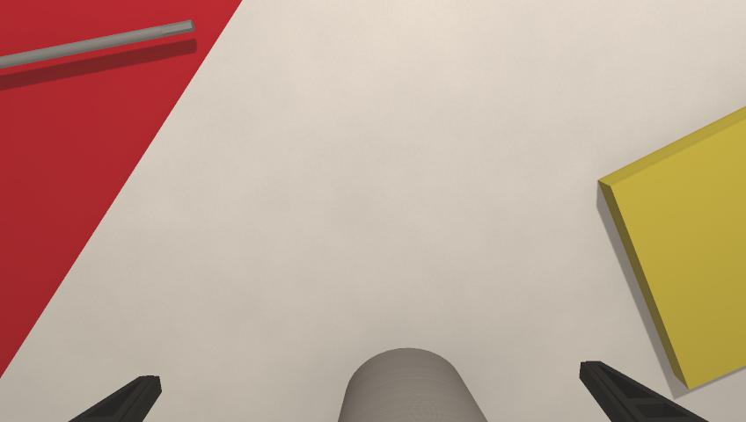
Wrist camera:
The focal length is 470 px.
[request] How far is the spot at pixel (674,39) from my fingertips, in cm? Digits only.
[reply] 15.6
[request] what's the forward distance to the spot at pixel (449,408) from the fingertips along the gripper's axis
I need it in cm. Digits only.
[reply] 2.9
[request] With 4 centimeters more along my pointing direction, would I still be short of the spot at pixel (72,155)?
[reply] Yep.
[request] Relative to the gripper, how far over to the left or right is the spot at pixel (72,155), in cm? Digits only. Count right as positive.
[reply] -10.9
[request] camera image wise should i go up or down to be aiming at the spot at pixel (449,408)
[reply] down
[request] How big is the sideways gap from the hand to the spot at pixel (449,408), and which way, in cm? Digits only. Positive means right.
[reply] 2.7
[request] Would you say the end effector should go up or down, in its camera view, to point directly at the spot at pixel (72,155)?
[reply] up
